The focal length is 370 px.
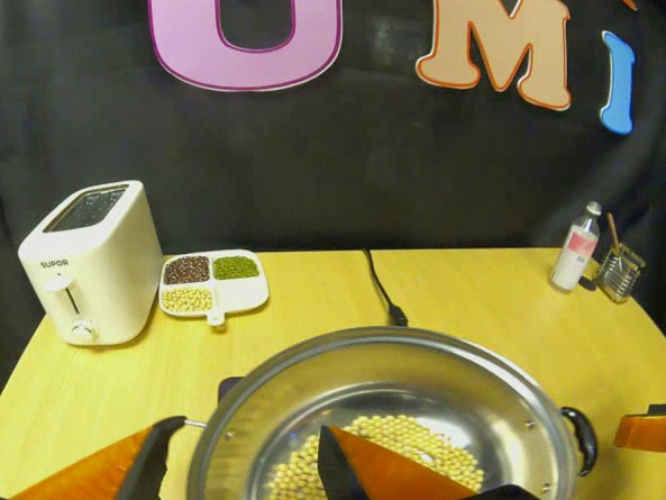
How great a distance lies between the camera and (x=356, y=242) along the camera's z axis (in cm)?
61.3

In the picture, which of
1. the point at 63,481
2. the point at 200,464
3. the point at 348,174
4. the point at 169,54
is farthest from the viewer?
the point at 348,174

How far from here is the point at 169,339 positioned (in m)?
0.375

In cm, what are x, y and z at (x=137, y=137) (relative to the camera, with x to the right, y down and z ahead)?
(-26.5, -19.1, 43.5)

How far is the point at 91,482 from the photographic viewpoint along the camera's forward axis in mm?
69

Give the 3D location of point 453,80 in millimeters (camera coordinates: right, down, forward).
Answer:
(198, -285, 465)

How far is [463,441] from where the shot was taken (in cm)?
25.0

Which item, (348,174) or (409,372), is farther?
(348,174)

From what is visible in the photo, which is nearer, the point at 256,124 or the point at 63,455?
the point at 63,455

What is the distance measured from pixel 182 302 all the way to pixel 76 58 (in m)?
0.431

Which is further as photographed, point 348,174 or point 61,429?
point 348,174

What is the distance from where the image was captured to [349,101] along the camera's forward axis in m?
0.470

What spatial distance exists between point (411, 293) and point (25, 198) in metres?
0.615

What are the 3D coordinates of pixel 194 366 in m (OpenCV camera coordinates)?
(-0.144, 0.143, 0.345)

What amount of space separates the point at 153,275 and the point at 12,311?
0.280 m

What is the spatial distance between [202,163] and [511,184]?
0.539 meters

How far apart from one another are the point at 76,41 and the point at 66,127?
156 millimetres

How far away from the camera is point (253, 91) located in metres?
0.438

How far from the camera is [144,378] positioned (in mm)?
315

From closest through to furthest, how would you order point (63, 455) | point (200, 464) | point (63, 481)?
point (63, 481) < point (200, 464) < point (63, 455)

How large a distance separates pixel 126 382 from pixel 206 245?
0.991 ft

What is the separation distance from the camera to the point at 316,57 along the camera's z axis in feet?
1.396

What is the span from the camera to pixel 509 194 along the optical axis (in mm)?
621
